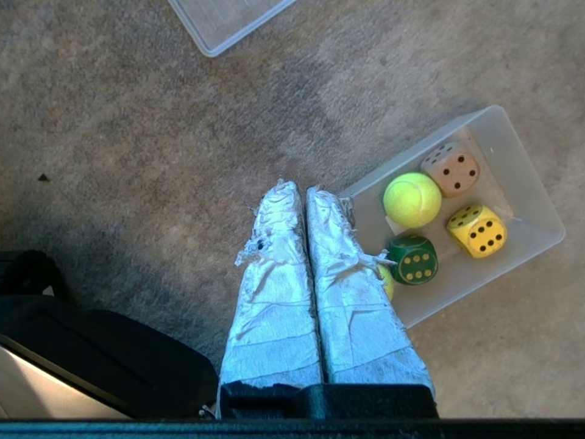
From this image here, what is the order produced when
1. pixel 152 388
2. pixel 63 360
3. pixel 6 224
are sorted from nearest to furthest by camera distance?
pixel 63 360
pixel 152 388
pixel 6 224

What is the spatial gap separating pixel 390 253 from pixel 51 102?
0.46 metres

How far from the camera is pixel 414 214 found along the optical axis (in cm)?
45.1

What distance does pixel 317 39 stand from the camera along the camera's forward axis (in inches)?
18.23

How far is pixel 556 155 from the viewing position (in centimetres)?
49.8

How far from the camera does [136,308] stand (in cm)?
53.6

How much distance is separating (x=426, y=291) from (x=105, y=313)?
407mm

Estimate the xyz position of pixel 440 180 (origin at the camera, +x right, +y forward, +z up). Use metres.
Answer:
(0.167, 0.455, 0.044)

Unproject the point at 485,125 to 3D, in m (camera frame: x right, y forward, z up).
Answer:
(0.215, 0.451, 0.104)

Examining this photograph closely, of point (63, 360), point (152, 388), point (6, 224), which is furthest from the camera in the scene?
point (6, 224)

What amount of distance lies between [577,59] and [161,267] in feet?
1.86

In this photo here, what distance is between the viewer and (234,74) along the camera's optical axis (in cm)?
46.9

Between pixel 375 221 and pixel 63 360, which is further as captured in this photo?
pixel 375 221

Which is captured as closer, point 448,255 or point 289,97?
point 289,97

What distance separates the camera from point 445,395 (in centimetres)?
58.5

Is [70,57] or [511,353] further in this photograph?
[511,353]

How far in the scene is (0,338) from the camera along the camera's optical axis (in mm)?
275

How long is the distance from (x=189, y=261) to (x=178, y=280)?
32mm

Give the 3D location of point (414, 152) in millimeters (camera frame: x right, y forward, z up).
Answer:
(134, 445, 74)

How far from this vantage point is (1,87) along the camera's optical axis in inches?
18.29

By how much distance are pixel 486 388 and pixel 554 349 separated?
107mm

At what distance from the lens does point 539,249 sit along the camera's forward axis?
45.3 centimetres

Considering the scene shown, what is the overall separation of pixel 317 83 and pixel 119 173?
0.27 meters
